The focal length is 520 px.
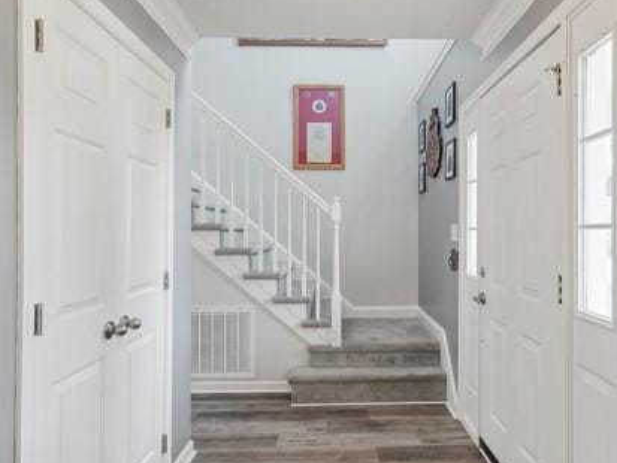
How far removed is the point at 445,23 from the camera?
2.64m

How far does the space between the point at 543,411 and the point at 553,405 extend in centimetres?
12

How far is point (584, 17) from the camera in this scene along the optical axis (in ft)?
5.46

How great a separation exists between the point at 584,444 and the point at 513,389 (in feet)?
2.25

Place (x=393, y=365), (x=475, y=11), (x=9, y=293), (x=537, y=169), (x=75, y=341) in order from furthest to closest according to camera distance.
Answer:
(x=393, y=365) > (x=475, y=11) > (x=537, y=169) > (x=75, y=341) > (x=9, y=293)

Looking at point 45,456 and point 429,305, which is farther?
point 429,305

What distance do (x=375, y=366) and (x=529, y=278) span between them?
6.11ft

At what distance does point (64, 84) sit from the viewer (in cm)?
162

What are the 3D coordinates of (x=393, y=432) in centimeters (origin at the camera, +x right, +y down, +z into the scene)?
(52, 123, 310)

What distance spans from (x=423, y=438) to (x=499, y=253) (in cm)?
125

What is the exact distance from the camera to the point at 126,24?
207 cm

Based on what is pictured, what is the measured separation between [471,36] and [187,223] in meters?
1.87

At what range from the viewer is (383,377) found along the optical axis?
3584 mm

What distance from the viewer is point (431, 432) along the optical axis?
309cm

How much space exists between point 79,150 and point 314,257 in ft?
10.8

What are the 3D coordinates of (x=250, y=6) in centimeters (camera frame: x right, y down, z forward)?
(-27, -106, 248)

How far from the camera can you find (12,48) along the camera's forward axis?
138 centimetres

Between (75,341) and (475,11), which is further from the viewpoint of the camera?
(475,11)

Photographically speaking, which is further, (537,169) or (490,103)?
(490,103)

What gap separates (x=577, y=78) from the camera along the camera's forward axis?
1733 millimetres

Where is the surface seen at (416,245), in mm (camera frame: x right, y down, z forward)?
(1072, 142, 5061)

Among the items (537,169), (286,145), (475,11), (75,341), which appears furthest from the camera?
(286,145)

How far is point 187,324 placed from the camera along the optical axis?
286 centimetres
